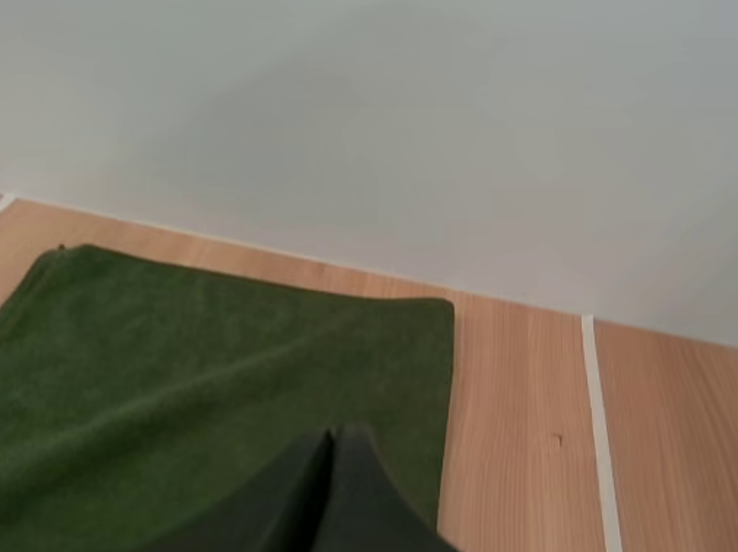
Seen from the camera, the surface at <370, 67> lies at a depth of 444 mm.
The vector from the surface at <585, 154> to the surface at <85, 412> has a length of 432 mm.
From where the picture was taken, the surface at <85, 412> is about 423 mm away.
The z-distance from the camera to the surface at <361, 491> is 84 mm.
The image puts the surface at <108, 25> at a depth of 468 mm.
